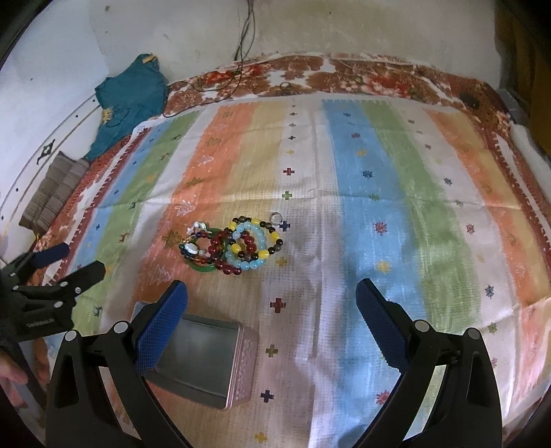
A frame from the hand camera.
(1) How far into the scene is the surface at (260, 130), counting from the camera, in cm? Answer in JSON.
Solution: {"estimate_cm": 47.3}
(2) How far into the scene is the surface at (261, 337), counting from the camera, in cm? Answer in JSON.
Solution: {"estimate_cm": 22.9}
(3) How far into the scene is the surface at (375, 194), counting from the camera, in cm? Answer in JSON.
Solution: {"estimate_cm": 32.0}
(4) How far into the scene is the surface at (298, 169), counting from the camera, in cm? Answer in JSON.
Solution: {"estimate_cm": 37.4}
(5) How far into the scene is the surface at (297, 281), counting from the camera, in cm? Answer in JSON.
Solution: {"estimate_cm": 26.2}
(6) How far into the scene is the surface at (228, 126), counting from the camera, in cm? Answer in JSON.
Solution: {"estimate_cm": 50.9}
